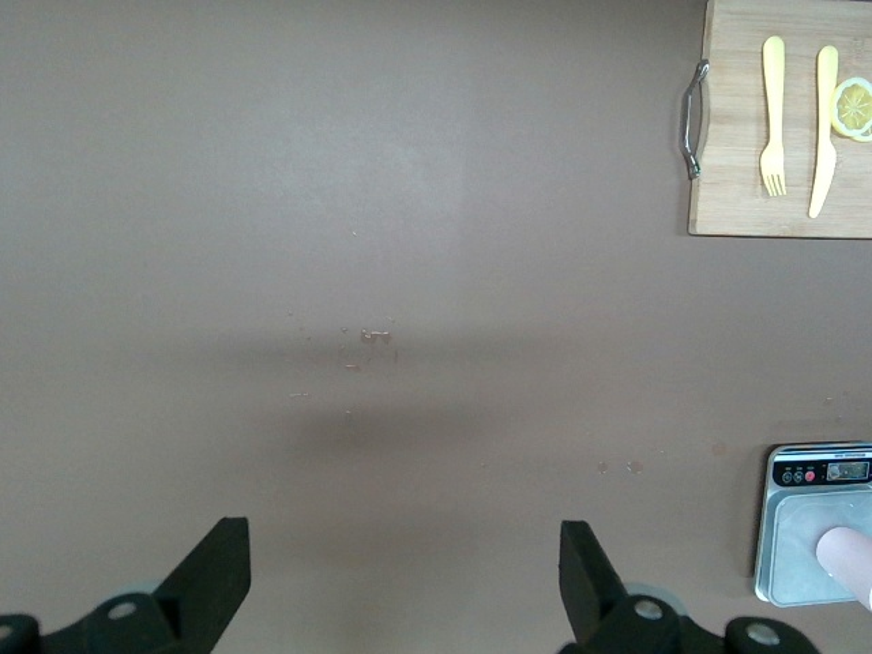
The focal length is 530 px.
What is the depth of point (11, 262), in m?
0.509
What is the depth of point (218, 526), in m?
0.150
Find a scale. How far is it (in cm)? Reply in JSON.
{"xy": [819, 484], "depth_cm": 62.7}
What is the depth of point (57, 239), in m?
0.510
